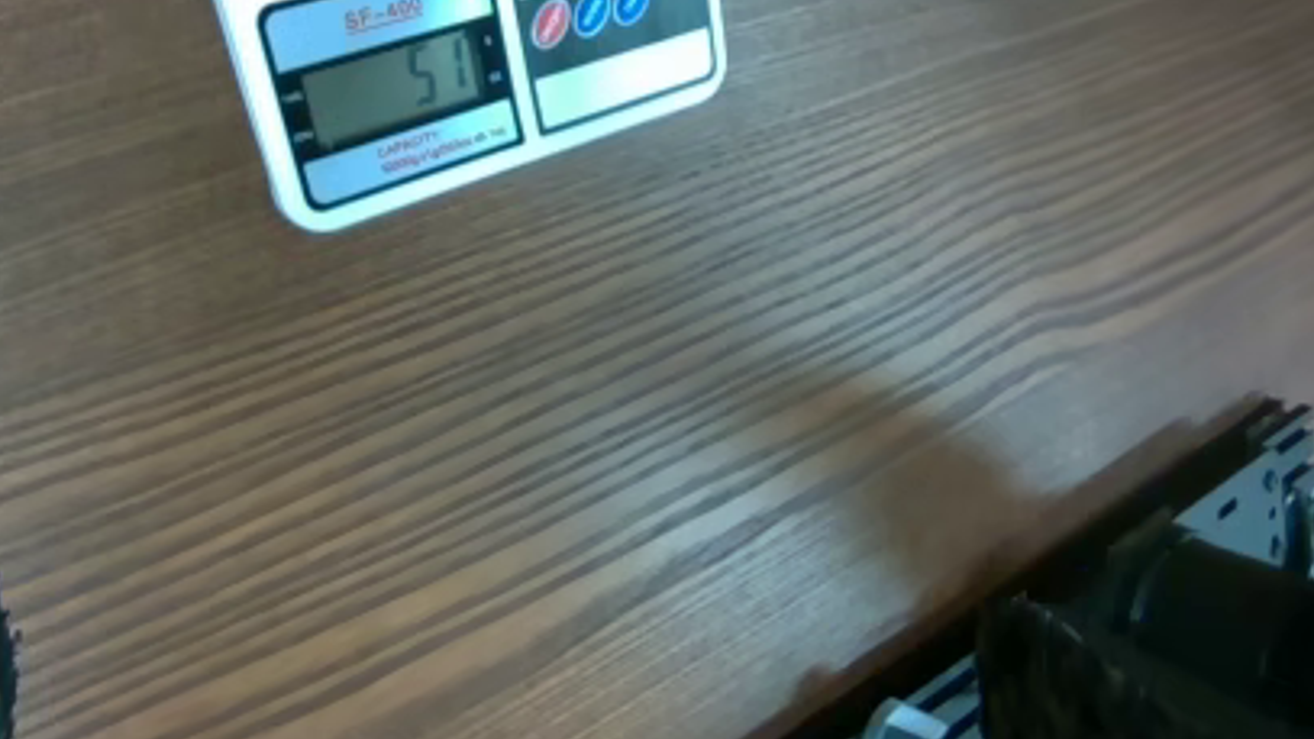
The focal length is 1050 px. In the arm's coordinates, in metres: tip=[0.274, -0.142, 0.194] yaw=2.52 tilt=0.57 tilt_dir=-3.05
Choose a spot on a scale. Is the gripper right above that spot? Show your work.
Scale: at (472, 30)
Spot straight below the gripper: (180, 333)
Gap right in the picture ~ 0.077 m
Gap up in the picture ~ 0.083 m
Picture right, in the arm's axes = (cos(yaw), sin(yaw)) = (cos(2.52), sin(2.52)) = (-0.813, 0.582)
Picture up, in the arm's axes = (-sin(yaw), cos(yaw)) = (-0.582, -0.813)
Move = gap right * picture right + gap up * picture up = 0.077 * (-0.813, 0.582) + 0.083 * (-0.582, -0.813) = (-0.111, -0.023) m
Goal = tip + move = (0.274, -0.142) + (-0.111, -0.023) = (0.163, -0.165) m
Length of the move = sqrt((-0.111)**2 + (-0.023)**2) = 0.113 m
Lined up (within 0.02 m)? 0.113 >= 0.02, so no
